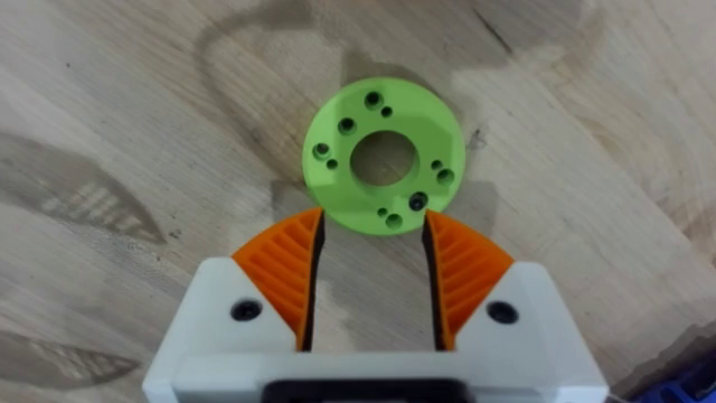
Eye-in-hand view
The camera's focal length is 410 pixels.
[request] What's the camera depth reading for point (246, 219), in cm?
[reply] 25.1 centimetres
[request] Which of these two is further from the camera: point (436, 113), point (58, 301)?
[reply] point (58, 301)
[request] From where this photo was taken, how far away is point (620, 250), in cm?
[reply] 27.4 centimetres
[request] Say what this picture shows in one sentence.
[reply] A white gripper with orange ribbed fingers is positioned by a flat lime-green ring with several small holes, which lies on a pale wooden surface.
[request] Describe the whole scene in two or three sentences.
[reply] The camera looks down at a light wooden surface with visible grain and some soft shadows. A flat, round, lime-green part with a large central hole and smaller holes around it lies near the middle, just beyond the orange fingers of a white gripper. Part of a blue object shows in the bottom right corner.
[request] How far away does the point near (384, 157) sit from the point where this was shot, in cm?
[reply] 23.9 centimetres
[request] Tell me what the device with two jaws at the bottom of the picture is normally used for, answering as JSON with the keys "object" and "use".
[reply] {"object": "gripper", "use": "grasping and holding objects"}
